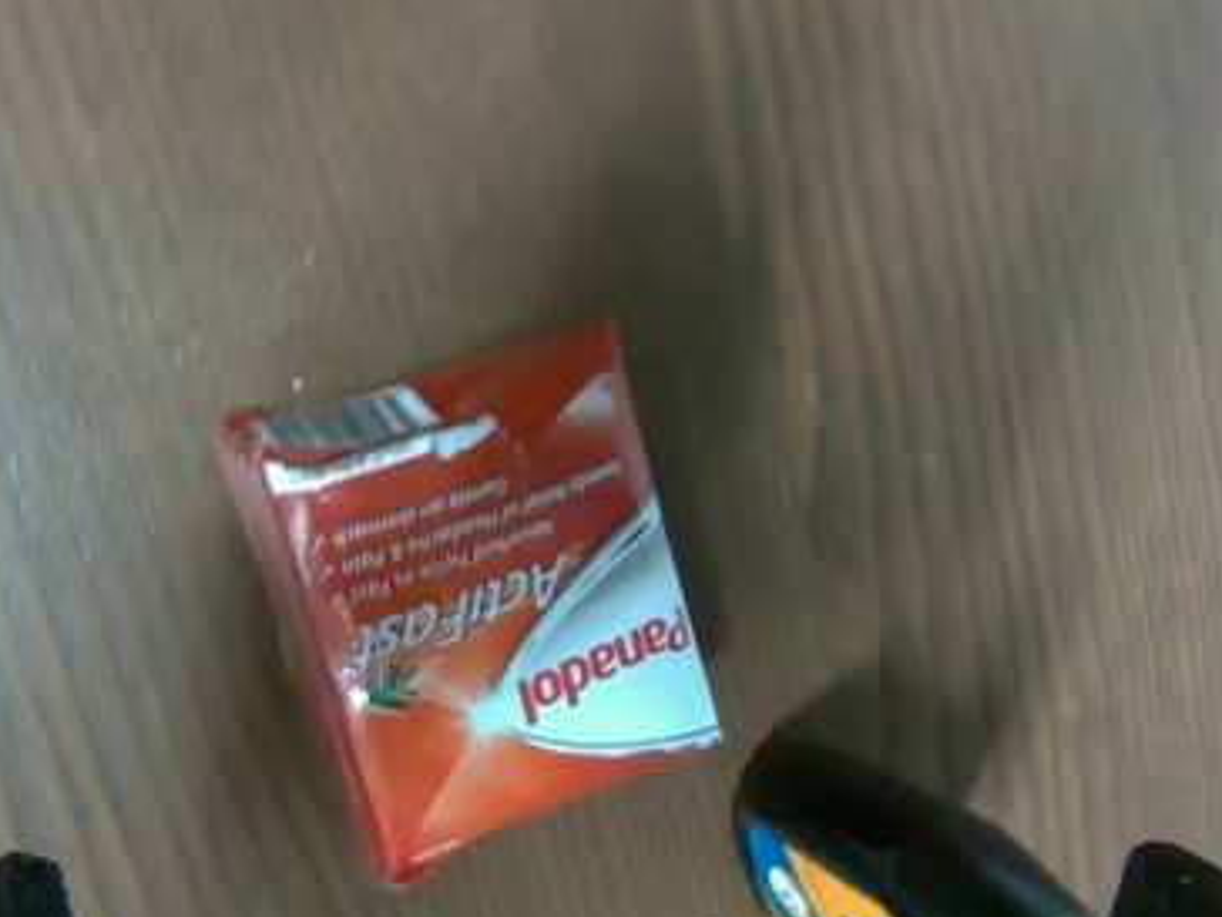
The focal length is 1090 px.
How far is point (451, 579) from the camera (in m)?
0.18
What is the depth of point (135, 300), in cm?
19.2
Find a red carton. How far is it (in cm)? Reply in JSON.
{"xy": [448, 515], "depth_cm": 18.3}
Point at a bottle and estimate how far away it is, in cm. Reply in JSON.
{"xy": [918, 905], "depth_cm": 20.0}
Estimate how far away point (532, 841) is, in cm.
23.6
